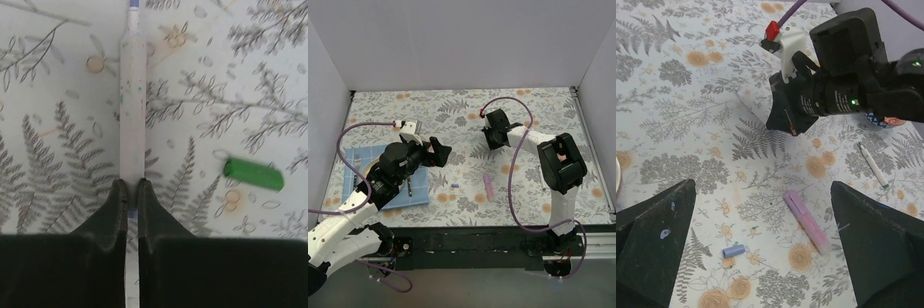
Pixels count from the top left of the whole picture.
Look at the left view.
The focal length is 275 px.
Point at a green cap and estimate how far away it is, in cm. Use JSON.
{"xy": [252, 174], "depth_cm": 14.9}
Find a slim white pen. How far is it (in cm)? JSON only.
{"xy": [132, 106], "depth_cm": 13.5}
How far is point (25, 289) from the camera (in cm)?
3.1
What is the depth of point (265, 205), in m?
0.16
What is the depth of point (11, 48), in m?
0.13
